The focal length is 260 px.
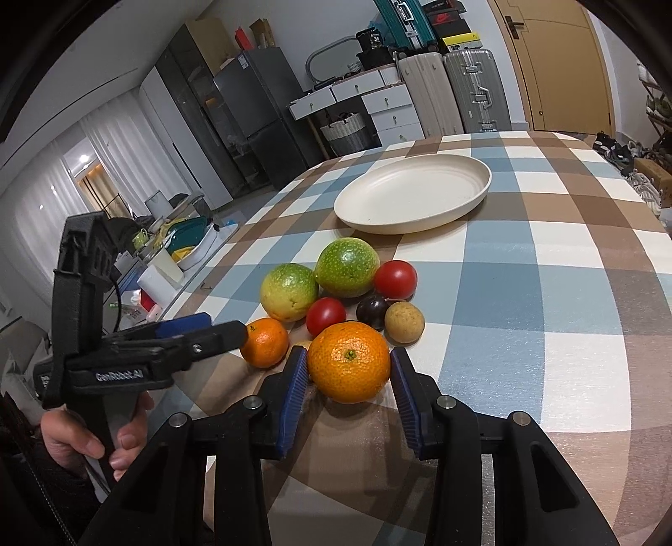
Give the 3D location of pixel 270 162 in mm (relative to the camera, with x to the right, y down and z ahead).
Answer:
(-758, -1252, 2216)

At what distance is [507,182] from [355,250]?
0.235 meters

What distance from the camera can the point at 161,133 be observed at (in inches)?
91.15

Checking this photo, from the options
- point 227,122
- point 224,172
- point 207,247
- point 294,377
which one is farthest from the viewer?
point 224,172

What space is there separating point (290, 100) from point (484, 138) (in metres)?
2.165

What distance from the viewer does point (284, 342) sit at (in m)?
0.191

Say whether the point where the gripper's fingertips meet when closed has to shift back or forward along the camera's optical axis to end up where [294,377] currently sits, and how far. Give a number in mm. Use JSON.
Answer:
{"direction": "back", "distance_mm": 38}

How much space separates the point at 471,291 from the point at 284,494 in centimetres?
19.0

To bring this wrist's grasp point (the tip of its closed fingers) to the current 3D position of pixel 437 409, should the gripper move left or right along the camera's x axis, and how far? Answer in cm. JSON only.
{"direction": "right", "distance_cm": 2.7}

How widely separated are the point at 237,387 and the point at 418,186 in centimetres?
31.7

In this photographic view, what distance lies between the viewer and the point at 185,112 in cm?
201.6

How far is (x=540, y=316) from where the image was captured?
0.136 m

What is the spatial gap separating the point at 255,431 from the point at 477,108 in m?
1.906

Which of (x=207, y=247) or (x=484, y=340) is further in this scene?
(x=207, y=247)

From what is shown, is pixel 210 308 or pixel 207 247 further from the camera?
pixel 207 247

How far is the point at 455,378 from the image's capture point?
13.7 cm

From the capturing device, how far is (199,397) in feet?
0.663

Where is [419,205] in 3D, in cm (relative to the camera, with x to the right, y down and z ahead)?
(8.4, -10.1, 28.3)

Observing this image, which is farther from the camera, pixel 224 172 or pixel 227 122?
pixel 224 172

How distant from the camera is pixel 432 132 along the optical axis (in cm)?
152.5

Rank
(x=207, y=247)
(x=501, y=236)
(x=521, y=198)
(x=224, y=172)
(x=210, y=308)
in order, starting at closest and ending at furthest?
(x=501, y=236)
(x=521, y=198)
(x=210, y=308)
(x=207, y=247)
(x=224, y=172)

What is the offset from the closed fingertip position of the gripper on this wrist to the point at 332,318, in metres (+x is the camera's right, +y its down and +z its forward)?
(-0.013, -0.017, 0.053)

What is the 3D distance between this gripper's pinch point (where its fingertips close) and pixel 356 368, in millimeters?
18

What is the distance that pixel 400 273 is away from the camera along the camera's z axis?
0.182 m

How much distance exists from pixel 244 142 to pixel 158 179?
5.048 feet

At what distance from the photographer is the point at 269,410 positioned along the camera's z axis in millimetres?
75

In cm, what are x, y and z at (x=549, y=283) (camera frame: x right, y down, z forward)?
(14.9, -0.5, 14.8)
